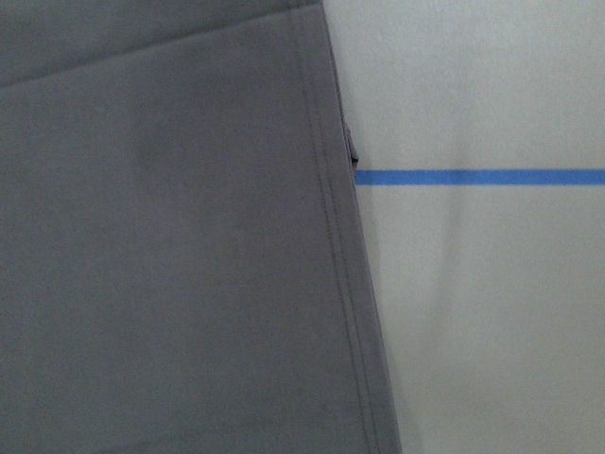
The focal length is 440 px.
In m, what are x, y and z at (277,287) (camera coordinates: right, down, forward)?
(-0.017, 0.040, 0.285)

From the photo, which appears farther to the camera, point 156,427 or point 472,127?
point 156,427

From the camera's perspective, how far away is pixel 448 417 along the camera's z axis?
282 mm

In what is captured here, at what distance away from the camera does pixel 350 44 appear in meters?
0.28

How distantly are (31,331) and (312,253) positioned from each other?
211mm

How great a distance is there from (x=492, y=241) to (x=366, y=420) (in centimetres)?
13.9

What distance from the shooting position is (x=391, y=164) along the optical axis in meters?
0.28

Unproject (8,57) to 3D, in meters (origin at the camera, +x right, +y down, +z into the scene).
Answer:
(-0.211, -0.120, 0.311)

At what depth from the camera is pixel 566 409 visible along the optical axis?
272 millimetres

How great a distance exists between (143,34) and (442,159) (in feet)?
0.70

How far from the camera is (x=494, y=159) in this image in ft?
0.89

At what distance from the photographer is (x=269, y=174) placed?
0.932 ft

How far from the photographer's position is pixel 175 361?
29.5 centimetres

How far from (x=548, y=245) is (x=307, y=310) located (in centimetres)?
15.5

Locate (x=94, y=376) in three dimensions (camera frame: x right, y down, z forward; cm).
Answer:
(-14.6, 10.5, 30.4)

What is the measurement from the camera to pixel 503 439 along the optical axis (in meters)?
0.28

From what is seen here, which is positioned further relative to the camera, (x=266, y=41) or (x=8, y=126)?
(x=8, y=126)

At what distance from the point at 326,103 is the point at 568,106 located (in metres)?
0.15

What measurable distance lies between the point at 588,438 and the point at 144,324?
11.60 inches

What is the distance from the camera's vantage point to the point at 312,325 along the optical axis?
283mm
